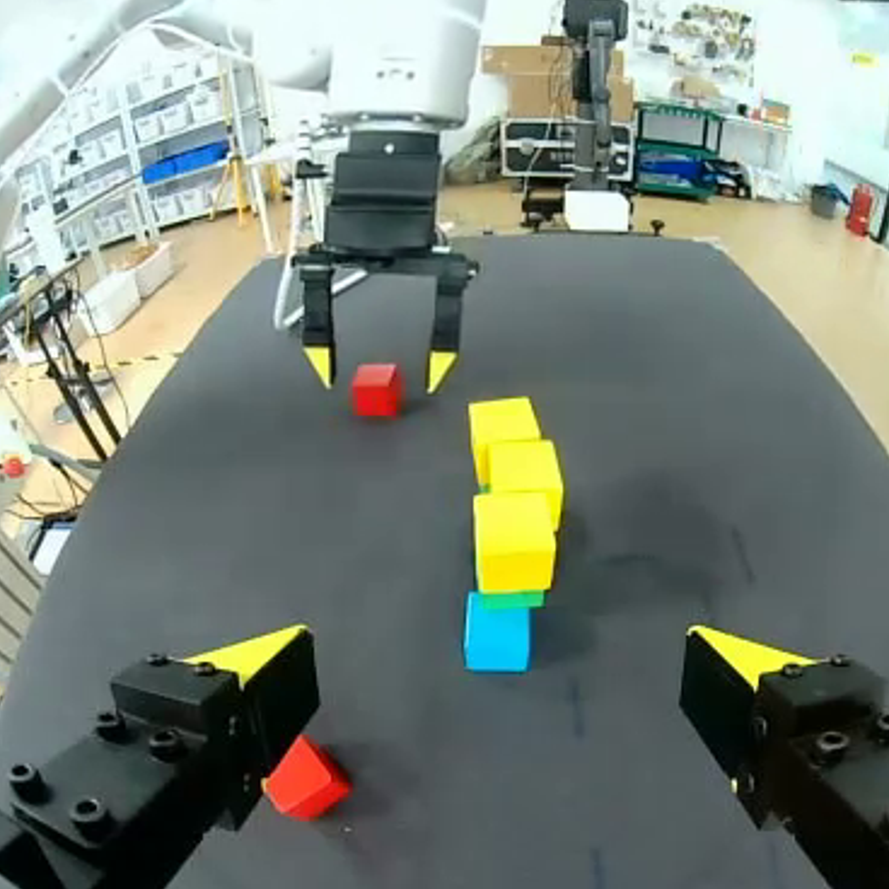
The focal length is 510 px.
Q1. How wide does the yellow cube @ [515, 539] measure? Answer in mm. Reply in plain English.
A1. About 30 millimetres, judging by the image.

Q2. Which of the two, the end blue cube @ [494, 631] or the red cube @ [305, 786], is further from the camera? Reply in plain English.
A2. The end blue cube is farther.

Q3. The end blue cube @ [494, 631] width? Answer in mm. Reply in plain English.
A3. roughly 30 millimetres

